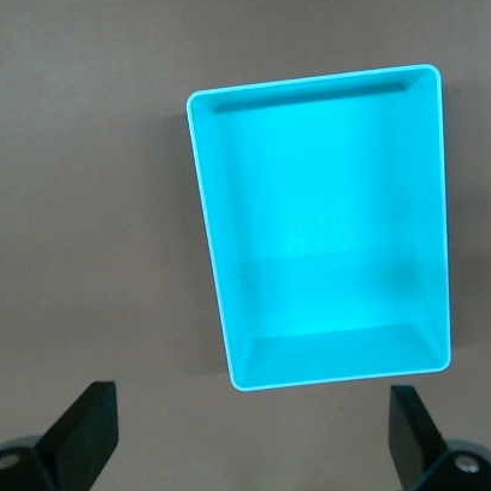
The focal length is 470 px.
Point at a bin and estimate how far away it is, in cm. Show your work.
Pixel: (315, 82)
Edges: (208, 242), (447, 216)
Span in pixels = sqrt((447 - 208)^2 + (242 - 216)^2) = 240 px
True span ≈ 23.7 cm
Distance = focal length * true span / span in pixels = 470 * 23.7 / 240 = 46.4 cm
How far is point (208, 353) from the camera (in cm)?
60.2
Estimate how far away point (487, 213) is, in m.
0.56
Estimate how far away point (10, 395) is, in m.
0.62
